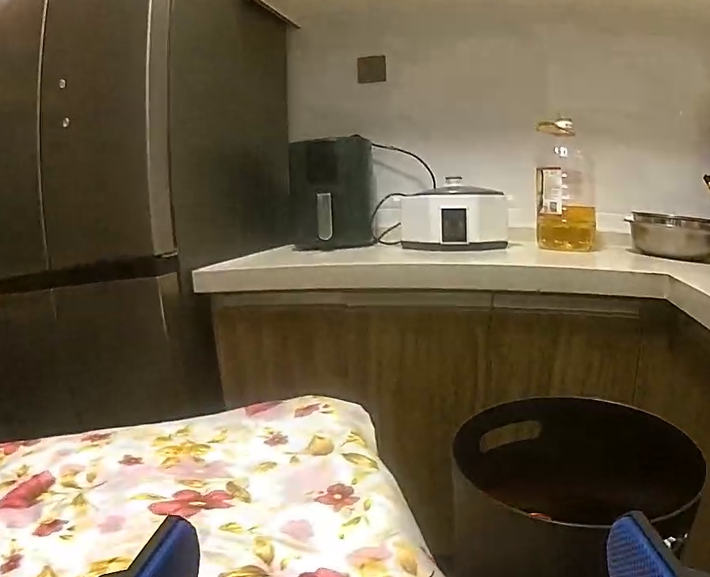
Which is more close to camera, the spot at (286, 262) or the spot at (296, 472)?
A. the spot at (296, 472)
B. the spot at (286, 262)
A. the spot at (296, 472)
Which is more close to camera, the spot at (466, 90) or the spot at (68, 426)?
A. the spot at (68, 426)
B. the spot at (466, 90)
A. the spot at (68, 426)
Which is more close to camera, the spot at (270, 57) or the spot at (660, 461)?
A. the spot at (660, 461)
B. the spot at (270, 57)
A. the spot at (660, 461)
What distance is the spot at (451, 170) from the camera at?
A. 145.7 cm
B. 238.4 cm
A. 145.7 cm
